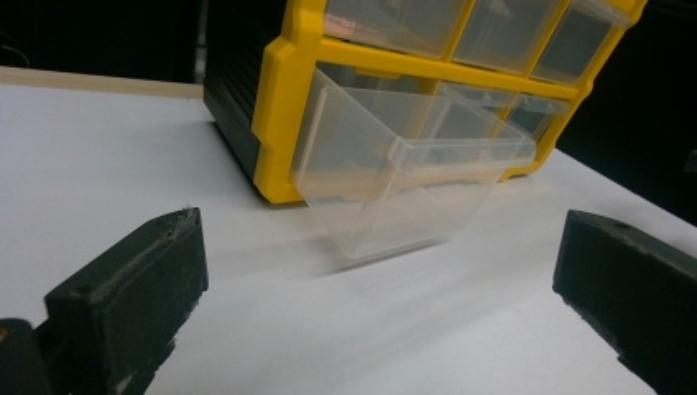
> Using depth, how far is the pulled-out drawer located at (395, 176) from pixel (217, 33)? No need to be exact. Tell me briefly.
The estimated distance from pixel (217, 33) to the pulled-out drawer located at (395, 176) is 21 centimetres.
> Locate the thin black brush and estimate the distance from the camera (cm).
I can't answer that: there isn't a thin black brush in the photo.
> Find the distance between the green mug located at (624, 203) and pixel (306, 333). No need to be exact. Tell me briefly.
I can't answer that: there isn't a green mug in the photo.
